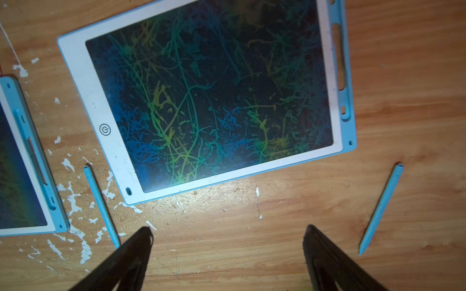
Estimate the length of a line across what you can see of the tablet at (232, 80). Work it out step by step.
Real size: about 28.8 cm
Opposite edges: (88, 116), (347, 52)
Apparent size = sqrt((347 - 88)^2 + (116 - 52)^2) = 267 px
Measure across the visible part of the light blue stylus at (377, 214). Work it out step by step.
Real size: about 12.0 cm
Opposite edges: (359, 255), (400, 163)
Apparent size = sqrt((400 - 359)^2 + (255 - 163)^2) = 101 px
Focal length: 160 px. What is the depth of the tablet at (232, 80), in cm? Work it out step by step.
Depth = focal length * real size / apparent size = 160 * 28.8 / 267 = 17.3 cm
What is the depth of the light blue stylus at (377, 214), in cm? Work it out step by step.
Depth = focal length * real size / apparent size = 160 * 12.0 / 101 = 19.0 cm
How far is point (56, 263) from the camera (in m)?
0.239
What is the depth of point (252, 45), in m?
0.167
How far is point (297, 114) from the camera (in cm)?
17.9
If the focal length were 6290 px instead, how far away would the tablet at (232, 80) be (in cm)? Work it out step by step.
Depth = focal length * real size / apparent size = 6290 * 28.8 / 267 = 678.5 cm
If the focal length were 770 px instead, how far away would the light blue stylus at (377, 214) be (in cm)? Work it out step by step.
Depth = focal length * real size / apparent size = 770 * 12.0 / 101 = 91.5 cm
